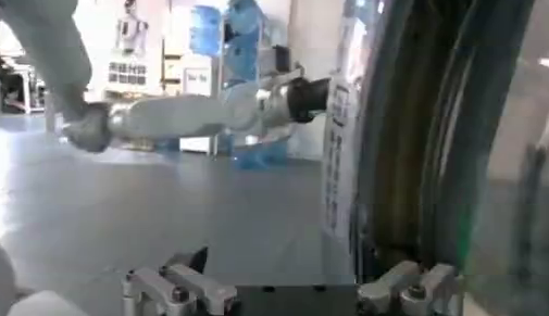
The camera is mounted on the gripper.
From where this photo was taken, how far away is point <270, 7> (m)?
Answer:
3.11 metres
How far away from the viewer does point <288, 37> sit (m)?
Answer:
3.17 metres
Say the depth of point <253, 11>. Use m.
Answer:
2.81 metres
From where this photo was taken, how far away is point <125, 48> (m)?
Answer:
2.84 metres
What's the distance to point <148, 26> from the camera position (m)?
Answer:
2.89 metres
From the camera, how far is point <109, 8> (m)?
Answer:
2.76 metres
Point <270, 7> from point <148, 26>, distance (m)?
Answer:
1.04 metres
